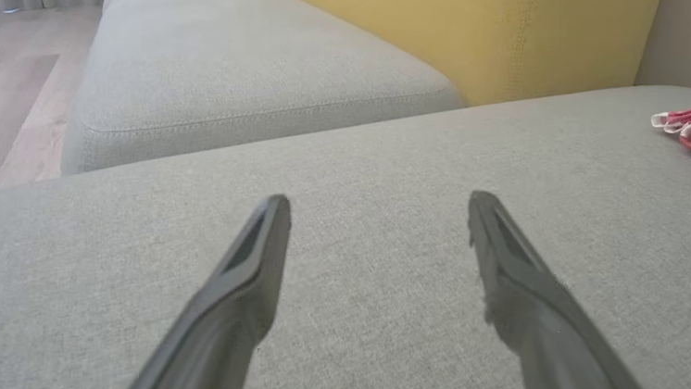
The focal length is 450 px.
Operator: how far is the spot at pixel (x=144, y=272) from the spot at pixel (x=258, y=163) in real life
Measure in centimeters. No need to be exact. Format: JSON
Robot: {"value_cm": 14}
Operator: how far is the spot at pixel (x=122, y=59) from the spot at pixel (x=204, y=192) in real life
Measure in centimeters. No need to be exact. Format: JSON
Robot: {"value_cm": 50}
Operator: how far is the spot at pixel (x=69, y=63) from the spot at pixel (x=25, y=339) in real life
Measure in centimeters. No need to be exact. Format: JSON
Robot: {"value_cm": 212}
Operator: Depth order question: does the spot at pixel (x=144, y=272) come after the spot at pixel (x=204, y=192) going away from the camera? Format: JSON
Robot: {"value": false}
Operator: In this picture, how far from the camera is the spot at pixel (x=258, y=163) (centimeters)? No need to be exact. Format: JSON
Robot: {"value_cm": 37}
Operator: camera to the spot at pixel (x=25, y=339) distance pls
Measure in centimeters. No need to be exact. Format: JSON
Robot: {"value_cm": 21}
